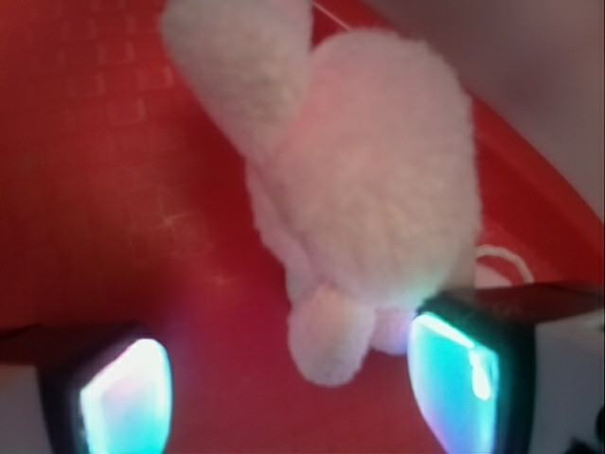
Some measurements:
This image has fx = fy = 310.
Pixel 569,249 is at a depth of 97 millimeters.
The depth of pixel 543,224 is 95 millimeters.
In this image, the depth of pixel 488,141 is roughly 90 millimeters.
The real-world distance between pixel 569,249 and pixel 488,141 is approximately 48 millimeters.
